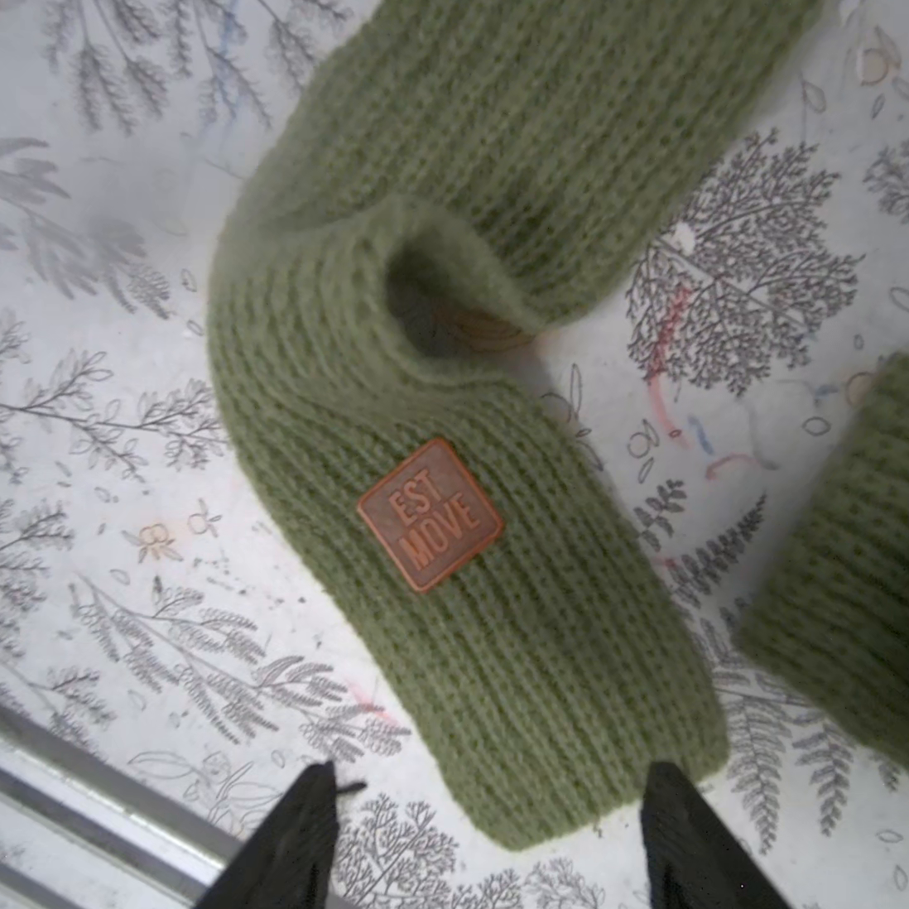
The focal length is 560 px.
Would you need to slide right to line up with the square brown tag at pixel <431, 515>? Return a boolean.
False
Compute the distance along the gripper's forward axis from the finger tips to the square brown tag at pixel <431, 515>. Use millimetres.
I'd say 69 millimetres.
